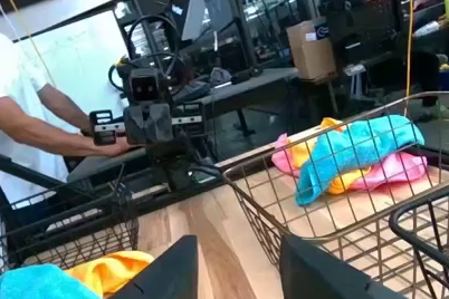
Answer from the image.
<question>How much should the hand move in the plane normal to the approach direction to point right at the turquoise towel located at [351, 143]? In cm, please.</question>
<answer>right by 18.2, down by 6.4</answer>
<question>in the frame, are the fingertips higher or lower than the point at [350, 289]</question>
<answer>higher</answer>
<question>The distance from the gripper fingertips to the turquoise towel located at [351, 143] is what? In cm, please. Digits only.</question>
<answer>44.2</answer>
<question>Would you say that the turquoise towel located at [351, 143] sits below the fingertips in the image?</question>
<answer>no</answer>
